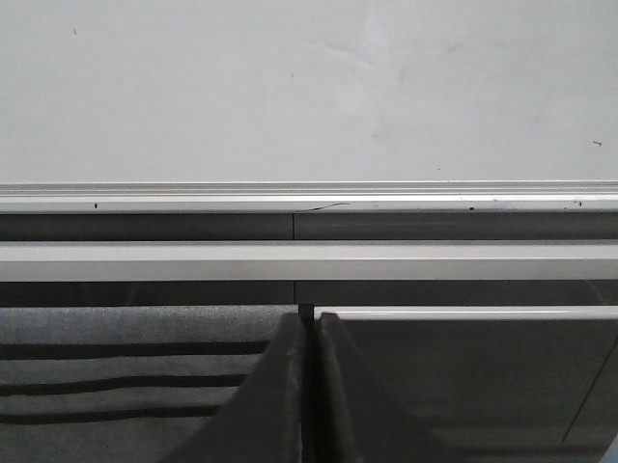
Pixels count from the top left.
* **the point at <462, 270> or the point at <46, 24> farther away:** The point at <462, 270>
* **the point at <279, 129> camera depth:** 26 centimeters
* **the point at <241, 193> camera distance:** 29 centimeters
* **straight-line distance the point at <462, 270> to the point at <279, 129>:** 15 centimeters
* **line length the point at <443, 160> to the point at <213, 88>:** 13 centimeters
